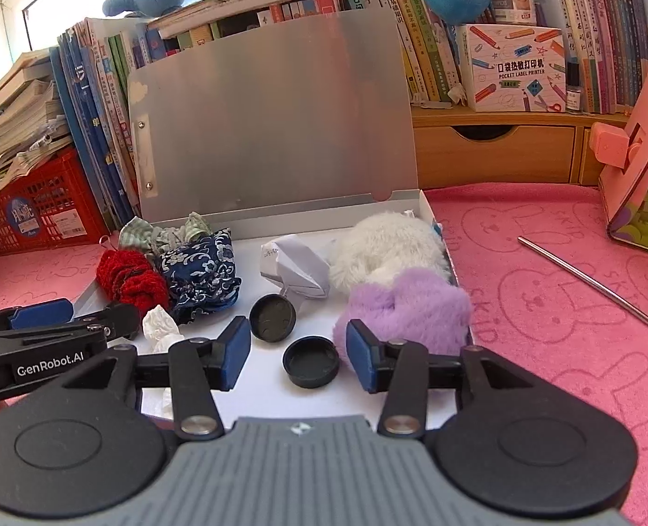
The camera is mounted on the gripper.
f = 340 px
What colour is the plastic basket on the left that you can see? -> Red.
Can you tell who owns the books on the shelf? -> No, I can't tell from the photo who owns the books.
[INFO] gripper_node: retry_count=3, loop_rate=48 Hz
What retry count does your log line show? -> The log line shows a retry count of 3.
How far off is point x=114, y=359 from whoever took this picture? -> approximately 0.077m
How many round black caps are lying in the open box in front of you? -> There are two round black caps in the box.
Need the camera-distance difference: the blue floral pouch at pixel x=203, y=272 minus the purple plush at pixel x=408, y=313. -> approximately 0.086m
distance camera the white plush at pixel x=385, y=248 -> approximately 0.230m
